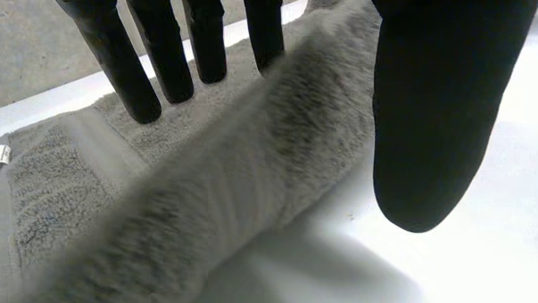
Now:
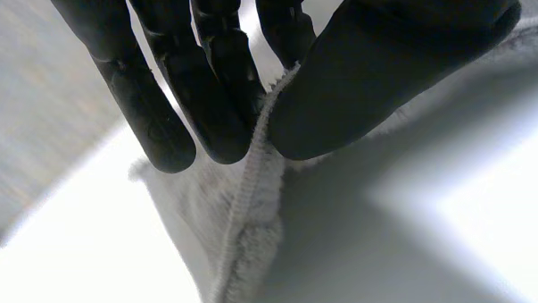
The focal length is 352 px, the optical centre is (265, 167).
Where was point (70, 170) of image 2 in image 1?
out of view
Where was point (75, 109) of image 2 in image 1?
out of view
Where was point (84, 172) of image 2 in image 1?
out of view
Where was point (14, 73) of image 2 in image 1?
out of view
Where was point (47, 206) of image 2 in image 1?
out of view
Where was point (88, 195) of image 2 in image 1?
out of view
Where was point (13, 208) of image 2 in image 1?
out of view
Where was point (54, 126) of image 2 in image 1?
out of view
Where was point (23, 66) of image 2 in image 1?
out of view
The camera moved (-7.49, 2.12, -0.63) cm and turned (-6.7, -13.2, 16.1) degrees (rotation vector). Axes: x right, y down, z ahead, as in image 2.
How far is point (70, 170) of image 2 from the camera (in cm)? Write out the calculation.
Match in image 1: out of view, so can't triangulate
Estimated depth ≈ 61.7 cm
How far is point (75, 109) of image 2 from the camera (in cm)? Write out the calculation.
Match in image 1: out of view, so can't triangulate
Estimated depth ≈ 59.4 cm
